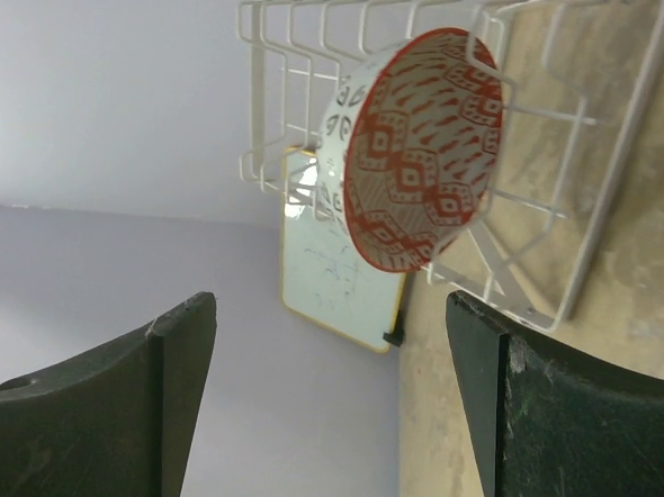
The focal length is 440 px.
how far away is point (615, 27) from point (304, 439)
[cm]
~66.4 centimeters

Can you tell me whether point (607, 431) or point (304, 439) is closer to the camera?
Point (607, 431)

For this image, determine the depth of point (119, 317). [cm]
~76.2 centimeters

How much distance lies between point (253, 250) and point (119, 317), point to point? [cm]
~25.9 centimeters

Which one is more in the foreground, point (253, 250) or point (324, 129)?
Point (324, 129)

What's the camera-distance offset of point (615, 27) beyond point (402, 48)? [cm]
~3.1 centimeters

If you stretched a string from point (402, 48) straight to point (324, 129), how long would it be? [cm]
~4.6 centimeters

